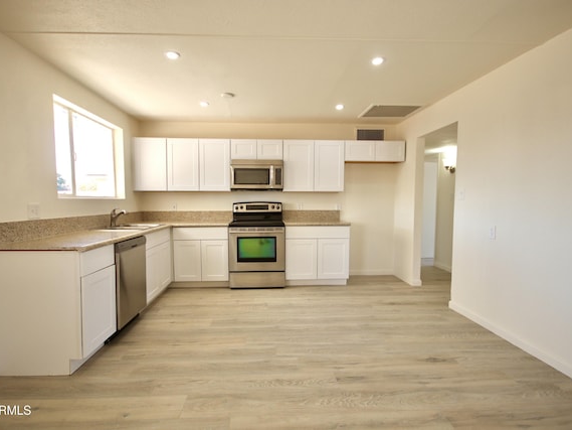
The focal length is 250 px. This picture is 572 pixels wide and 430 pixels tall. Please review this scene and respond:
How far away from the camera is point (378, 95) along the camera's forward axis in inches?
122

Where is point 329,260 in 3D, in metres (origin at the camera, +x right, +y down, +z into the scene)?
(0.67, 0.70, 3.94)

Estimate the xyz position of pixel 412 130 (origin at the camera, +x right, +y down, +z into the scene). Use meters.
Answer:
(1.97, -1.32, 3.98)

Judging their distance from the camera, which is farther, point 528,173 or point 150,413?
point 528,173

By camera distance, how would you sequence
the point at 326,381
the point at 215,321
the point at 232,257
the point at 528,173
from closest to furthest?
the point at 326,381
the point at 528,173
the point at 215,321
the point at 232,257

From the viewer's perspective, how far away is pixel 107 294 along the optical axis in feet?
7.21

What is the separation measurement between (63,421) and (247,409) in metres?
1.10

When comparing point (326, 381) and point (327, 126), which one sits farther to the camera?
point (327, 126)

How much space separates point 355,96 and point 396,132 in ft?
5.58

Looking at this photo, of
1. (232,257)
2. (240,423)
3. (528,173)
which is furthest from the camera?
(232,257)

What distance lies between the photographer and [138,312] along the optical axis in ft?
8.84

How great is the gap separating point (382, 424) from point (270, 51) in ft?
9.15

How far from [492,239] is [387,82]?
1941 mm

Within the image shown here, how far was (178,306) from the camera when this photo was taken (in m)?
3.16

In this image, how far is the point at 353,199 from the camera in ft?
14.7

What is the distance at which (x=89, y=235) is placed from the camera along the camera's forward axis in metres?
2.47

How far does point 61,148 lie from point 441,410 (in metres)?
3.99

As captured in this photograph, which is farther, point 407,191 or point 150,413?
point 407,191

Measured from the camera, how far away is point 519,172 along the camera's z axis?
91.1 inches

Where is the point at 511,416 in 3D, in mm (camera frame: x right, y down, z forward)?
(1382, 1235, 1587)

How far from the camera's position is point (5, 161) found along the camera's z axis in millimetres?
1895

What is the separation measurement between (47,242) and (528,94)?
4.24 m

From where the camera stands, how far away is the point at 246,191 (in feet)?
14.0
